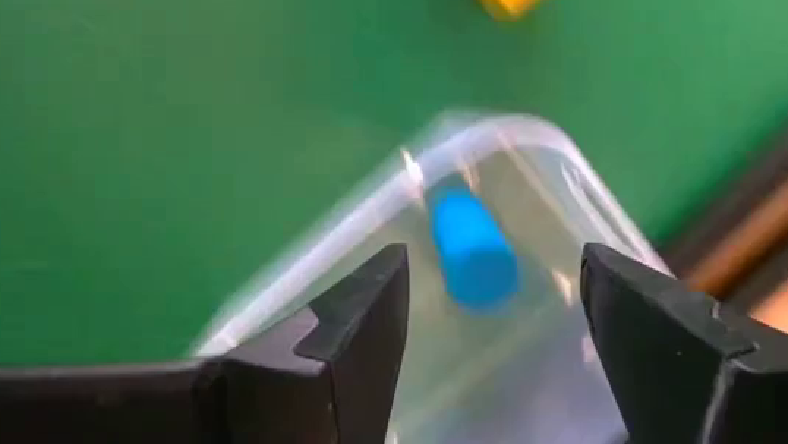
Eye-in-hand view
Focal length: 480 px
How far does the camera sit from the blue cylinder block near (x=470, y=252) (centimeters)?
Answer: 18.5 cm
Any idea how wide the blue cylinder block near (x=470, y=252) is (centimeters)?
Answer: 2.8 cm
